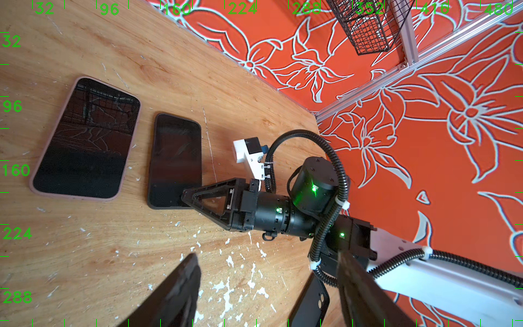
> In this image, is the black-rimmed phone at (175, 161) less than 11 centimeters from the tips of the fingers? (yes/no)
no
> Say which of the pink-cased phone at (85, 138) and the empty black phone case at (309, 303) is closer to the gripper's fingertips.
the pink-cased phone
